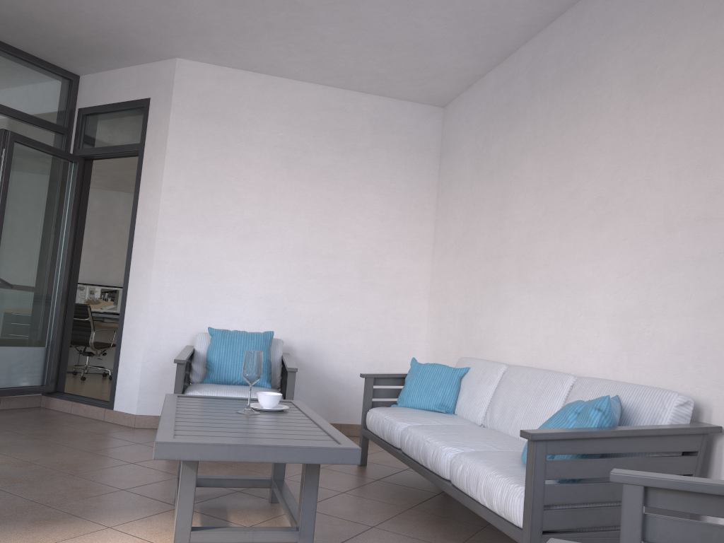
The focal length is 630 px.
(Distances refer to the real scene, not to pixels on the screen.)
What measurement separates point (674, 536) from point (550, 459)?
2.15 ft

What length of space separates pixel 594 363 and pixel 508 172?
5.23 ft

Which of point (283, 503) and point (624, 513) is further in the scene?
point (283, 503)

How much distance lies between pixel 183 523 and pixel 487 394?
1982 millimetres

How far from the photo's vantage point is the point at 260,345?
4573mm

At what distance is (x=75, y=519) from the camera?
8.64 feet

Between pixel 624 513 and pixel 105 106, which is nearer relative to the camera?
pixel 624 513

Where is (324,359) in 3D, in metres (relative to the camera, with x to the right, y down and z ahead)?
(-0.30, 0.72, 5.15)

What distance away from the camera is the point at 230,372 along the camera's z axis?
14.5 ft

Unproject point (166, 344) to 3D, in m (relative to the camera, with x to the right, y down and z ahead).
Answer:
(-1.50, 0.56, 4.83)

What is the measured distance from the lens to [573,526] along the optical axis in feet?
7.13

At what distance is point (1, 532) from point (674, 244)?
2.99 metres

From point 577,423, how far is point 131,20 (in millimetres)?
3941

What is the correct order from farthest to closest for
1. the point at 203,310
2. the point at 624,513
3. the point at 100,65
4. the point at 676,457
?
the point at 100,65, the point at 203,310, the point at 676,457, the point at 624,513

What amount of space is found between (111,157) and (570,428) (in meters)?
4.49

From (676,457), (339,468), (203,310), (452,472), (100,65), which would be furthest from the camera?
(100,65)

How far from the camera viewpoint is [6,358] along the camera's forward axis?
15.9ft

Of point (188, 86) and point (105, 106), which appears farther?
point (105, 106)

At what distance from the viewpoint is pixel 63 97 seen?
546cm

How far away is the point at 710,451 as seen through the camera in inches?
95.8

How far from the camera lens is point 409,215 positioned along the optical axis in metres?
5.43

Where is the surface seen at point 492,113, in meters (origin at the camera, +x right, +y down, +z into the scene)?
(0.96, -1.16, 4.61)

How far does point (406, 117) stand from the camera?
18.0 feet
